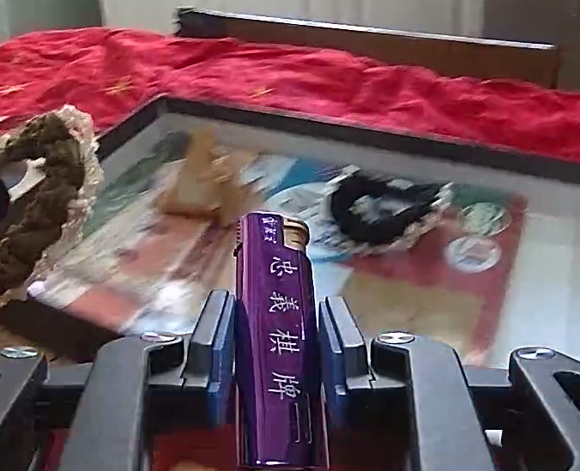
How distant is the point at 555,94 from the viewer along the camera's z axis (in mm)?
519

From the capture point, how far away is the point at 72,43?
66.9 centimetres

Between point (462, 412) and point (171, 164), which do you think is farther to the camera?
point (171, 164)

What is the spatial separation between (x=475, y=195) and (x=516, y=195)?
2.6 centimetres

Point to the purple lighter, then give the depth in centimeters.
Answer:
[281, 343], 12.9 centimeters

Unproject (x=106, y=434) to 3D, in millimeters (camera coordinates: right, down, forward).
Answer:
(-21, 24, 71)

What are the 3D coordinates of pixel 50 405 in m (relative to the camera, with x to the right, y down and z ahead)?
(-0.034, 0.025, 0.085)

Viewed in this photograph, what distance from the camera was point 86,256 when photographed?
1.197 feet

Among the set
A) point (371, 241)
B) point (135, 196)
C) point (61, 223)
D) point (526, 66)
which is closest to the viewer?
point (61, 223)

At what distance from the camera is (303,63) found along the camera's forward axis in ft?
1.90

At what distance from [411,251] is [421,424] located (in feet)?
0.95

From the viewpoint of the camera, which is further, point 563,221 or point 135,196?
point 135,196

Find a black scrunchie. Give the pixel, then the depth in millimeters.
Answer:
(381,206), 377 millimeters

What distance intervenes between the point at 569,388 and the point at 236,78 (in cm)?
52.1

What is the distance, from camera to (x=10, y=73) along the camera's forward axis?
618 millimetres

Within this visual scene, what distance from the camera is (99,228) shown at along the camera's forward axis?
0.39 m

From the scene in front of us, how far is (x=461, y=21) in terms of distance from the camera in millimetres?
1660

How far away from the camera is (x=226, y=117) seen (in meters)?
0.45

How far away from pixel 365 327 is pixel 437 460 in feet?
0.82
